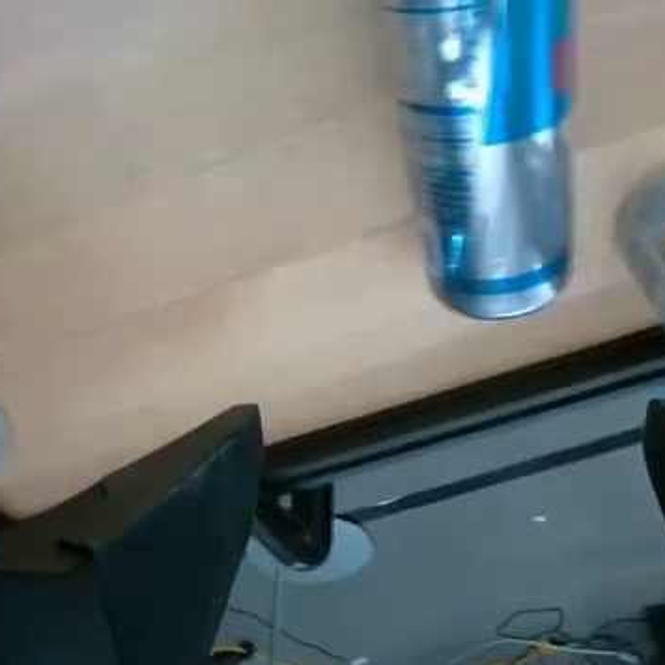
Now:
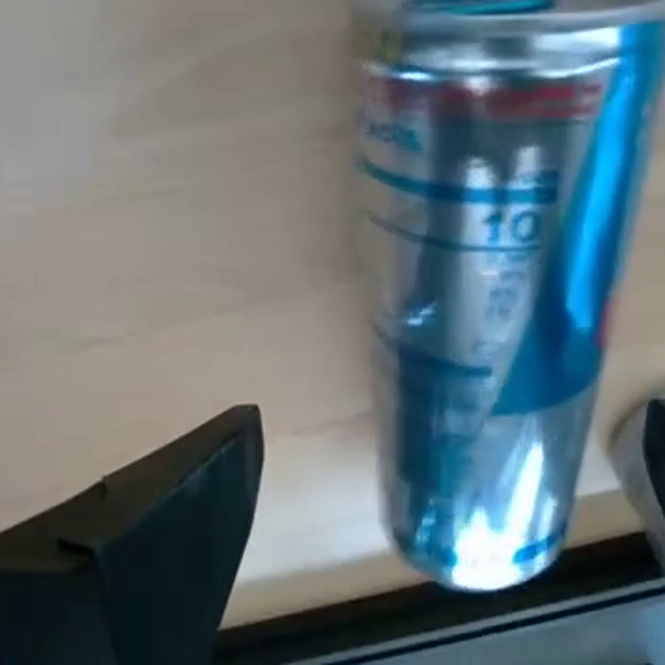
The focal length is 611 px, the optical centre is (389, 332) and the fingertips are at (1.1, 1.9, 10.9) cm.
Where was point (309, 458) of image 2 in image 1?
[375, 264]
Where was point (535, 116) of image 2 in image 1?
out of view
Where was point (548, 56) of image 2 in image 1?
out of view
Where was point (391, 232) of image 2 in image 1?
[400, 13]
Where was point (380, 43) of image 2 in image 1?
out of view
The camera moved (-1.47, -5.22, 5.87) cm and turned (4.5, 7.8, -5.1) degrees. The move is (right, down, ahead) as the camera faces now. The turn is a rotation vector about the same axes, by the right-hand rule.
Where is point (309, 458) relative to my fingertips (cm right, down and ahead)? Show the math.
In image 1: (375, 264)
Lens distortion: small
Without the rotation = (375, 264) rotated by (-4.5, -7.8, 5.1) degrees = (295, 307)
Parallax in y = 307 − 458 = -151 px
Pixels from centre = 307 − 332 = -25 px
Depth = (focal length × move down − pixels from centre × move ahead) / parallax = (611 × (-5.22) − (-25) × 5.87) / (-151) = (-3189.42 − (-146.75)) / (-151) = -3042.67 / (-151) = 20.2 cm
Right of the camera = (x − centre x) × depth / focal length = (309 − 389) × 20.2 / 611 = -2.6 cm
Down from the camera = (y − centre y) × depth / focal length = (458 − 332) × 20.2 / 611 = 4.2 cm
Offset = (right, down, depth) − fingertips = (-2.6, 4.2, 20.2) − (1.1, 1.9, 10.9) = (-3.7, 2.3, 9.3) cm
Between the fingers? no
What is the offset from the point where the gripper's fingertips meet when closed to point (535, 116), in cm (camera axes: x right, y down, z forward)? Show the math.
In image 1: out of view, so can't triangulate
Estimated depth ≈ 10.6 cm
Right of the camera = (x − centre x) × depth / focal length = (535 − 389) × 10.6 / 611 = 2.5 cm
Down from the camera = (y − centre y) × depth / focal length = (116 − 332) × 10.6 / 611 = -3.7 cm
Offset = (right, down, depth) − fingertips = (2.5, -3.7, 10.6) − (1.1, 1.9, 10.9) = (1.4, -5.6, -0.3) cm
Between the fingers? no
